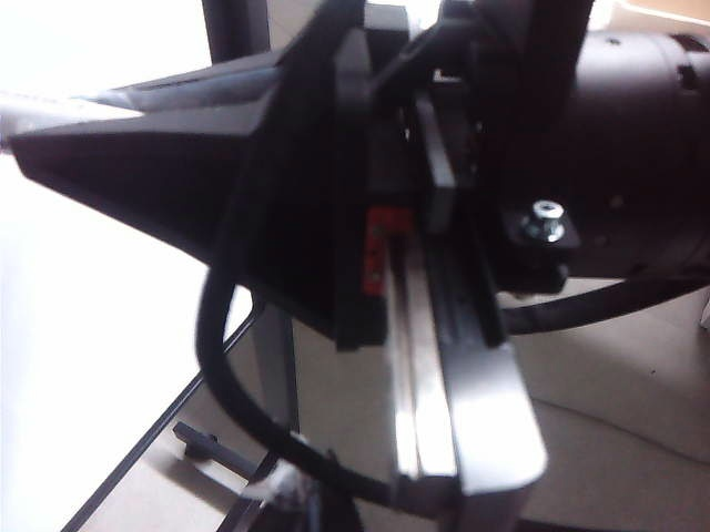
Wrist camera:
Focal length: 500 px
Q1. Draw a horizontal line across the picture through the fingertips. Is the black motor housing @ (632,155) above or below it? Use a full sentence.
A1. The black motor housing @ (632,155) appears above the fingertips in the picture.

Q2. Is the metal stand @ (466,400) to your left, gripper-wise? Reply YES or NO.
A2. NO

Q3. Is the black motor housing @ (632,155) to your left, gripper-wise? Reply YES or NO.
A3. NO

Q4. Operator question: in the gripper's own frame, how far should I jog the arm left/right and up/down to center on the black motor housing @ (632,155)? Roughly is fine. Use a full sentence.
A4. To line the gripper up with the black motor housing @ (632,155) in its own frame, it should move 6 cm to the right and 5 cm up.

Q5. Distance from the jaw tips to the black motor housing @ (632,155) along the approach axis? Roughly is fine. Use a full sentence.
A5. Only counting the approach direction, the black motor housing @ (632,155) is forward of the fingertip plane by 3 cm.

